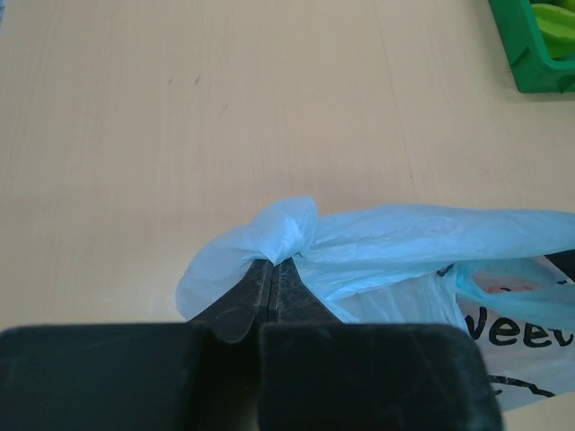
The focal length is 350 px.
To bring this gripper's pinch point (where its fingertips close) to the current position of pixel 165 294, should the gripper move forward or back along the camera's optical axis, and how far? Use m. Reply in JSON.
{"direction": "forward", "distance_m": 0.207}

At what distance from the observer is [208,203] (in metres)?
0.391

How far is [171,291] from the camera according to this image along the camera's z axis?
1.175 feet

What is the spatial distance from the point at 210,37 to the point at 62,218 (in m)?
0.296

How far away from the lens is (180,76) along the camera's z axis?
44.5cm

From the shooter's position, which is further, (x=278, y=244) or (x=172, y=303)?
(x=172, y=303)

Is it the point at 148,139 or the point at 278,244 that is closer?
the point at 278,244

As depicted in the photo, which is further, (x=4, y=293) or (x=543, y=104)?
(x=543, y=104)

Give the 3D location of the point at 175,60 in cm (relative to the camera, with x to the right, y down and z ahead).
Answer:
(-14.9, -20.8, 45.3)

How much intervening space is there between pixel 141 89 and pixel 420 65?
367mm

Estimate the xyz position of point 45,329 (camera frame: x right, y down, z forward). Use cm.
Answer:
(-2.4, 1.1, 3.4)

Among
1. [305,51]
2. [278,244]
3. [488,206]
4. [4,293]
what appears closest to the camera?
[278,244]

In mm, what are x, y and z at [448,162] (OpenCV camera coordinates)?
(193, -70, 425)

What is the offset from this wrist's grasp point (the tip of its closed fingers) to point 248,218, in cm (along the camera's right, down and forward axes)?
(-4.0, -1.8, 23.8)

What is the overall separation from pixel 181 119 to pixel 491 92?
1.330 feet

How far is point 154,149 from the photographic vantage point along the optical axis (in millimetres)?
409

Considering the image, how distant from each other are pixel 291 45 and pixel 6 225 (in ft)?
1.318

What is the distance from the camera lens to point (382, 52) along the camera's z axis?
47.5 cm

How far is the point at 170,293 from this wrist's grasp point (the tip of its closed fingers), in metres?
0.245

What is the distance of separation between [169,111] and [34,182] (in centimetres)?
16.9

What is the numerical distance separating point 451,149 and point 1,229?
0.519 m

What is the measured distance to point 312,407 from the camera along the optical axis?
1.18 inches

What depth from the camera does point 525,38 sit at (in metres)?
0.436

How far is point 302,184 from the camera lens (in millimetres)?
405

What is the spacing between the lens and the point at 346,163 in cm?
41.7

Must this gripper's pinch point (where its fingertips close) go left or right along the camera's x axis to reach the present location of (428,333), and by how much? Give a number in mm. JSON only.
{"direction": "right", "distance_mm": 19}

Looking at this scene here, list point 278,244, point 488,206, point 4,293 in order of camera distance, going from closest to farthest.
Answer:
point 278,244 < point 4,293 < point 488,206
